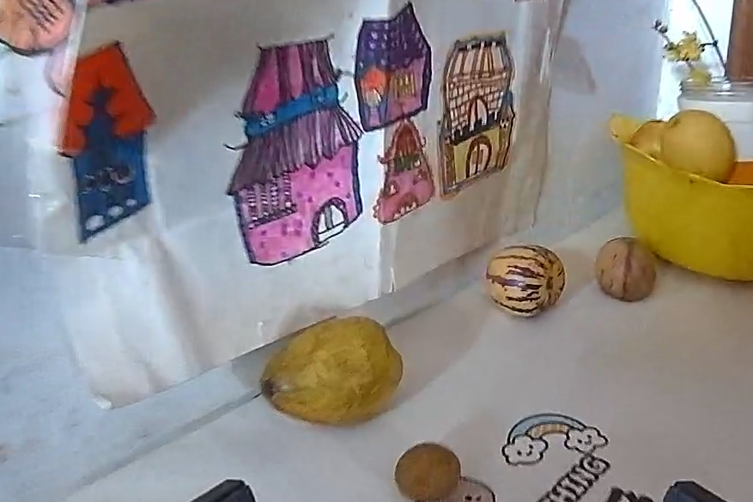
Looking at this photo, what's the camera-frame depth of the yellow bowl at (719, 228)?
Somewhere near 0.450 meters.
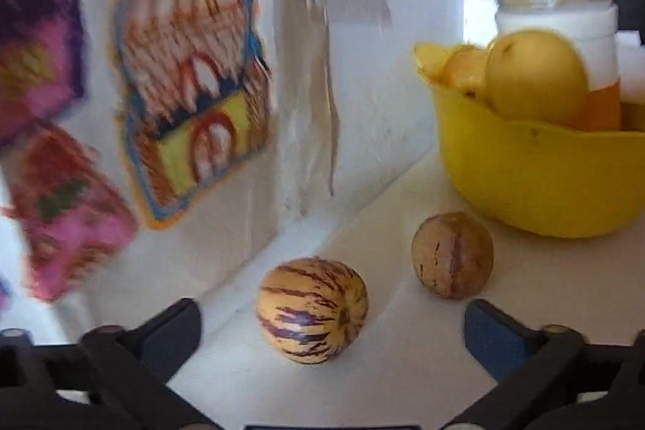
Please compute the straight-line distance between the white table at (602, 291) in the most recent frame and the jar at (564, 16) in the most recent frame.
It comes to 0.164 meters.
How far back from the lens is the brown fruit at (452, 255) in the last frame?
The camera is 0.233 meters from the brown fruit at (452, 255) in the last frame.
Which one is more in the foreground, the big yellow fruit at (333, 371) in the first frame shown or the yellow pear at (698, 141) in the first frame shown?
the big yellow fruit
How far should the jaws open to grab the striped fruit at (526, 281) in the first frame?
Around 0.055 meters, I'd say.
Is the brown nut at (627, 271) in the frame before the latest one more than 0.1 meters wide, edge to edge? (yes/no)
No.
